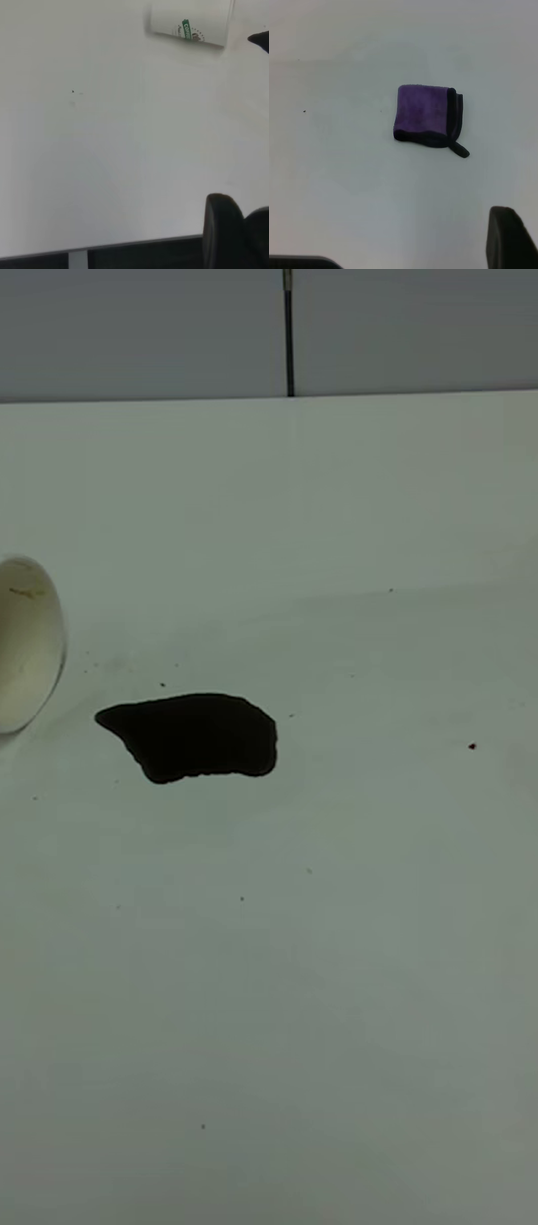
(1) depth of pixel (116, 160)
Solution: 517 mm
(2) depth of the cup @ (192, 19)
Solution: 583 mm
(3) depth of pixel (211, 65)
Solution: 590 mm
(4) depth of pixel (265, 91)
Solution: 566 mm
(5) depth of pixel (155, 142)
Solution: 530 mm
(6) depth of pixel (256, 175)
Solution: 504 mm
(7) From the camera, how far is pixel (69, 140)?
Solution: 533 mm
